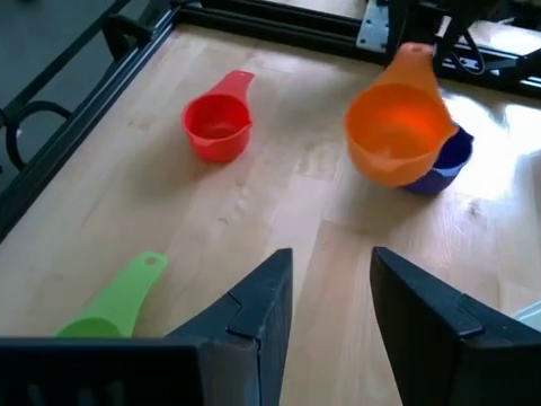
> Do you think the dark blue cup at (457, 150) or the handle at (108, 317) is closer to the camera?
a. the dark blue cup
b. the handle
b. the handle
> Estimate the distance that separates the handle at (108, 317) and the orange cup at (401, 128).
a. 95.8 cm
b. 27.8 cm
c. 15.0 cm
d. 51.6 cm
b. 27.8 cm
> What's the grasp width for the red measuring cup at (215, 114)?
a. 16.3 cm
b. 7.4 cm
b. 7.4 cm
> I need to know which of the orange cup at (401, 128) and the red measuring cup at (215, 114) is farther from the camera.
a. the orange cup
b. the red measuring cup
b. the red measuring cup
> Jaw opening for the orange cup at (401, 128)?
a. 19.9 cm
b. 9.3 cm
b. 9.3 cm
